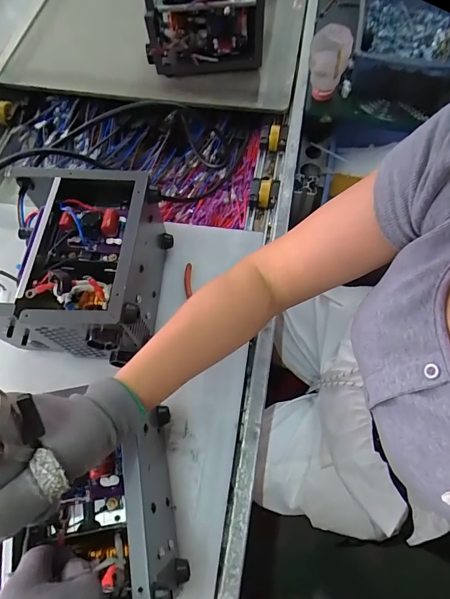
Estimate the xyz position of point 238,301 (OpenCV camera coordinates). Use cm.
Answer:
(1.3, 0.2, 37.6)

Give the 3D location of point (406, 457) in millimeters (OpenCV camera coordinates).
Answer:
(136, 119, 292)

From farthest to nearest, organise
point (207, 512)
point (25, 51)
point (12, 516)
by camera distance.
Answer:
1. point (25, 51)
2. point (207, 512)
3. point (12, 516)

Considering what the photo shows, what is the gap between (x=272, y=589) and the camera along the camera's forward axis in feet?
3.387

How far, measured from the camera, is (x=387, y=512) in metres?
0.503

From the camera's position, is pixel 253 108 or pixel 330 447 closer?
pixel 330 447

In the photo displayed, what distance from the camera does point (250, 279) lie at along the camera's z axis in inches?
15.09

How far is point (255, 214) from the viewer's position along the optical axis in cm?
69.3

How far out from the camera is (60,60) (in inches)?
34.44

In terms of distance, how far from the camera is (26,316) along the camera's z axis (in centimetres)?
41.4

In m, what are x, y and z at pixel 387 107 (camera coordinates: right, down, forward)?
(0.304, -0.359, 0.726)

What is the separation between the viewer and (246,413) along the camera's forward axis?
20.50 inches

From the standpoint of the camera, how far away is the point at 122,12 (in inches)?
31.23

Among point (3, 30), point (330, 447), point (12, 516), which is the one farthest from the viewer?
point (3, 30)

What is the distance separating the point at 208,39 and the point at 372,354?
2.272 feet

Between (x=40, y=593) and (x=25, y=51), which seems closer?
(x=40, y=593)

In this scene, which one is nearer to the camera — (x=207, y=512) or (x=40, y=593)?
(x=40, y=593)

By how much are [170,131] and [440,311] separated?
0.645 metres

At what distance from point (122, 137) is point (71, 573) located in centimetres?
74.4

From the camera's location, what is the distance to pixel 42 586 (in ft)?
0.903

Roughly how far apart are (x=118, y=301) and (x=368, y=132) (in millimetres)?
613

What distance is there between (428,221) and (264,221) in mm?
436

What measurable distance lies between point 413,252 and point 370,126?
0.566 metres
